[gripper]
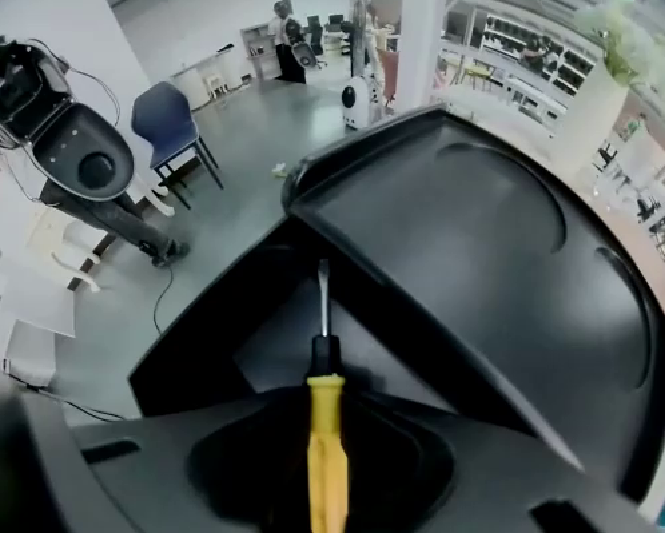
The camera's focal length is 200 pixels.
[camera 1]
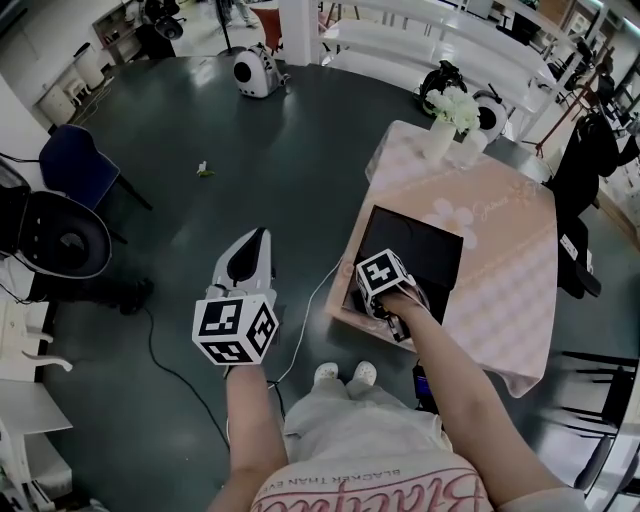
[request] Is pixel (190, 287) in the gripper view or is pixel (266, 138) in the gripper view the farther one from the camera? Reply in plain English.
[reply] Seen from the camera, of pixel (190, 287) in the gripper view and pixel (266, 138) in the gripper view the further one is pixel (266, 138) in the gripper view.
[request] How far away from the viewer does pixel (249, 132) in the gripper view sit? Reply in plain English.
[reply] The camera depth at pixel (249, 132) in the gripper view is 1.90 meters.
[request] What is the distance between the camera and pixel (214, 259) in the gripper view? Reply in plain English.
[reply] The z-distance from the camera to pixel (214, 259) in the gripper view is 1.17 meters.
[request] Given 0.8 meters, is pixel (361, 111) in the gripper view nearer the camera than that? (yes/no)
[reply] No
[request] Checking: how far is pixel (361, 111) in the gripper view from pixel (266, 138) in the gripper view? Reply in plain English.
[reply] The Euclidean distance from pixel (361, 111) in the gripper view to pixel (266, 138) in the gripper view measures 0.93 meters.
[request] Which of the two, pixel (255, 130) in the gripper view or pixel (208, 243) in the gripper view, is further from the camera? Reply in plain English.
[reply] Between pixel (255, 130) in the gripper view and pixel (208, 243) in the gripper view, the object deeper in the scene is pixel (255, 130) in the gripper view.
